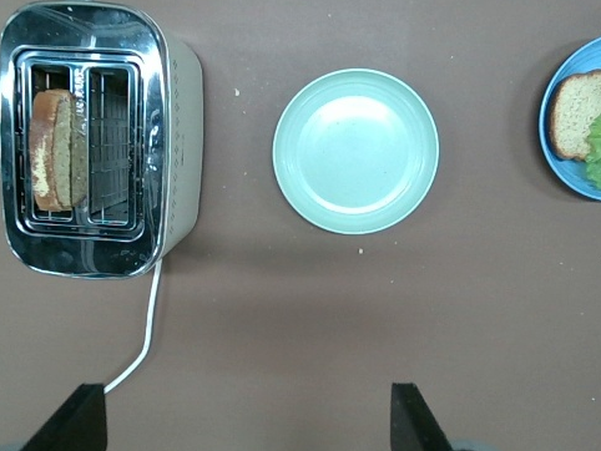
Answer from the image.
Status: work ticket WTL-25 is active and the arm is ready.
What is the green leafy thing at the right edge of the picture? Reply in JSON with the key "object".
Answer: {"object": "lettuce"}
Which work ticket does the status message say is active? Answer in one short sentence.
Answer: The active work ticket is WTL-25.
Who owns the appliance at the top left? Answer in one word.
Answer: Unknown
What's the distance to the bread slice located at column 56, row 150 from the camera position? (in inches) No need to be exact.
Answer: roughly 15 inches
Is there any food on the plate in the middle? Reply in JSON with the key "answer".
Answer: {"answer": "no"}
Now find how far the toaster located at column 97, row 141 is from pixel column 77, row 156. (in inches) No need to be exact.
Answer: roughly 1 inch
